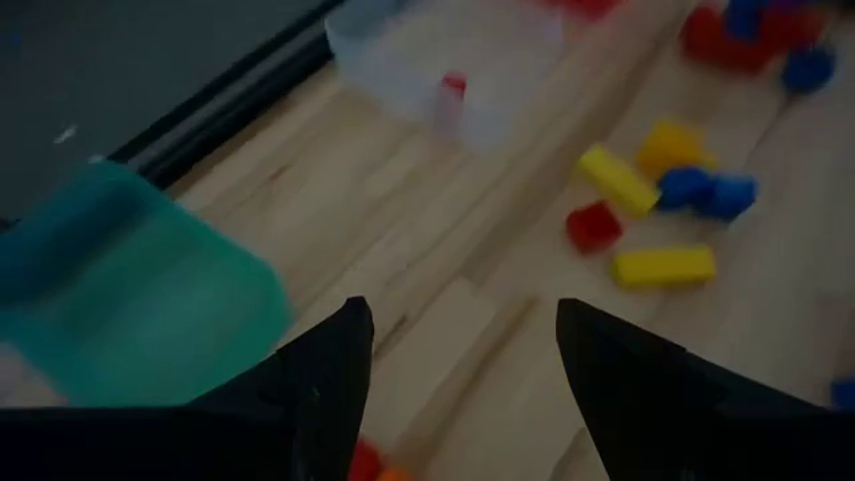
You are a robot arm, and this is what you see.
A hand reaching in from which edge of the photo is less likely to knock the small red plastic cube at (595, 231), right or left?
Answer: Left.
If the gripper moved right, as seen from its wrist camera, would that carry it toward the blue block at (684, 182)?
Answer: Yes.
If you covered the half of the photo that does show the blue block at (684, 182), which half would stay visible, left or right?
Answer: Left.
